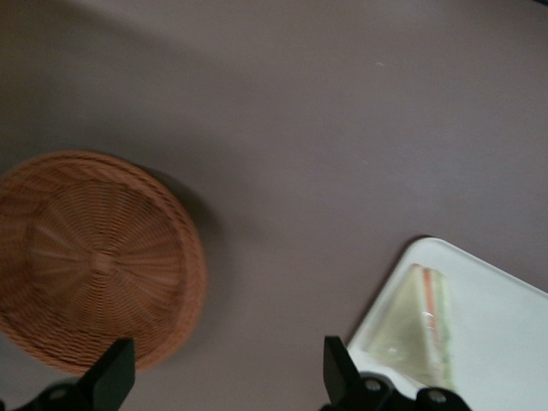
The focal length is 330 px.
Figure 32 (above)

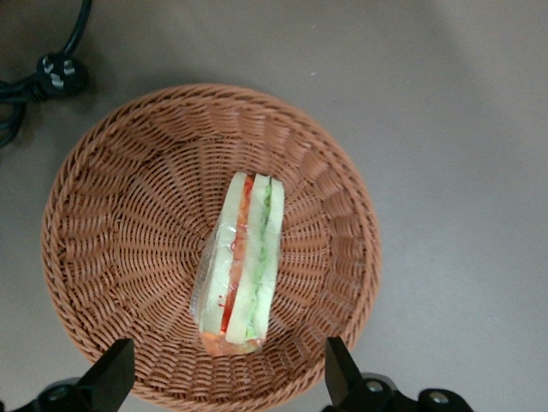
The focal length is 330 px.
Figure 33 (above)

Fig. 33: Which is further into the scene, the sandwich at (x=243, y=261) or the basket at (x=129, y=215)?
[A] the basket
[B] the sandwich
A

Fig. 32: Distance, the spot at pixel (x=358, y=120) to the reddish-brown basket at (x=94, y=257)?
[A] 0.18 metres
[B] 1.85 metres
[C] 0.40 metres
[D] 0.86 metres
C

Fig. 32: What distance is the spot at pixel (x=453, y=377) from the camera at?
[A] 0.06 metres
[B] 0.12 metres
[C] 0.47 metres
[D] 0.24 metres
C

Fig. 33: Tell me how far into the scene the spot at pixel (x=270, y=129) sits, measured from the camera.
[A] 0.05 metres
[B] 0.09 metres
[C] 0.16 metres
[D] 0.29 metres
D

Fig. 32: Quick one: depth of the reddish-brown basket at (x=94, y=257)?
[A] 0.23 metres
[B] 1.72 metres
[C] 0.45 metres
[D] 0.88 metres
C

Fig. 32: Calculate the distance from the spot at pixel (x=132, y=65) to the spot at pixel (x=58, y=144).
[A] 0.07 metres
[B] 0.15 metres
B

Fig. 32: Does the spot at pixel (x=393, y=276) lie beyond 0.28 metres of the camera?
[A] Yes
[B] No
A

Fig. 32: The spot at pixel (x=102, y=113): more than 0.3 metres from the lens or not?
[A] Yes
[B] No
A

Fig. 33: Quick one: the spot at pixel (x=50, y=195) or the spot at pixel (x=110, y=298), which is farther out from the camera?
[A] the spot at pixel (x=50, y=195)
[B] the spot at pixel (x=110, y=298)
B

